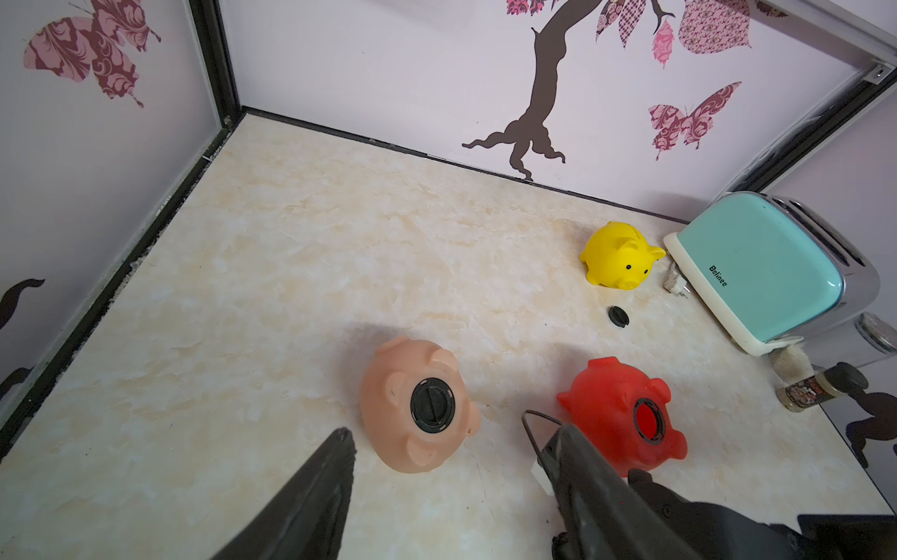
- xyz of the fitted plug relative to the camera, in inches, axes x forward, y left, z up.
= (11.3, 0.7, -4.6)
